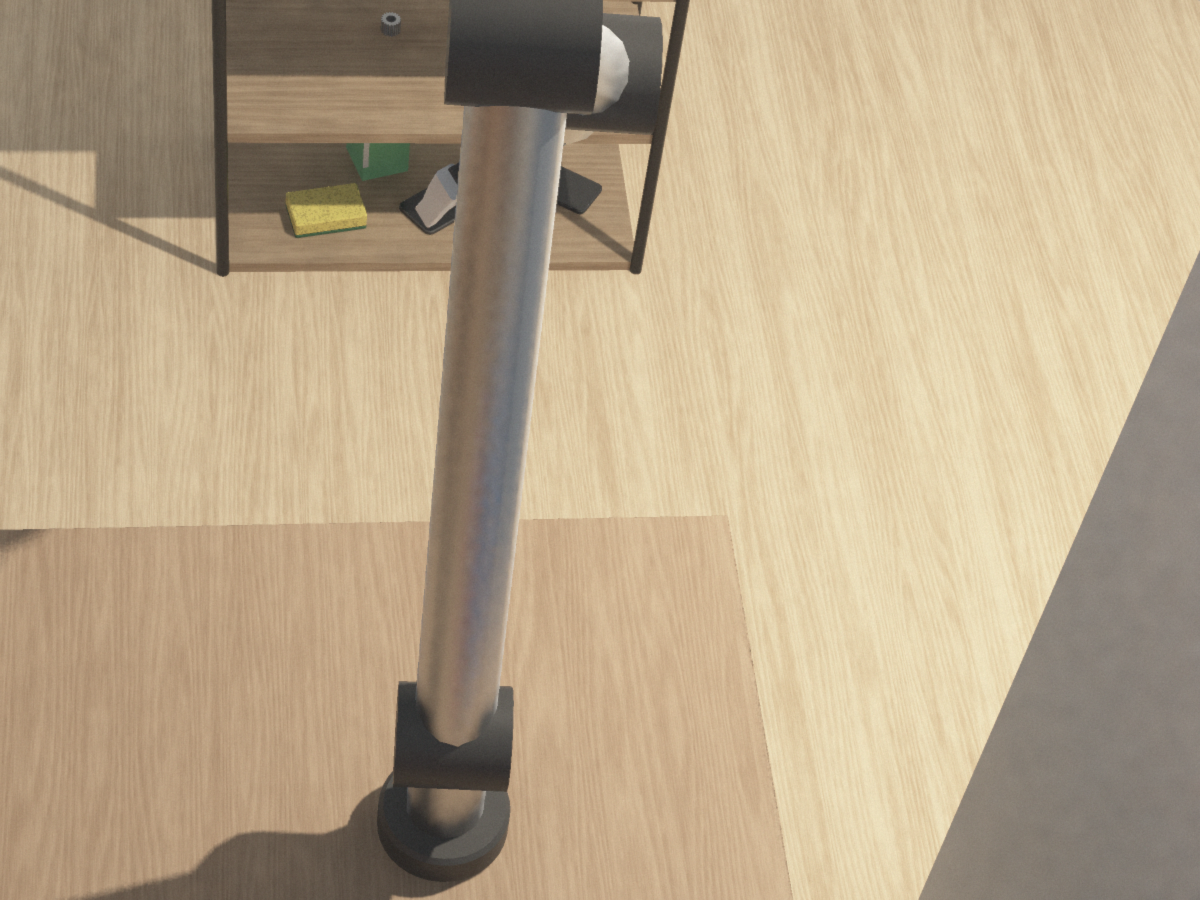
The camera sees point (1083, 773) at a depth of 7.8 feet.
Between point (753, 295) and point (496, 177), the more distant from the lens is point (753, 295).
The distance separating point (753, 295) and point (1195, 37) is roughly 3.3 feet.
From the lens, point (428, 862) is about 6.5 feet away.
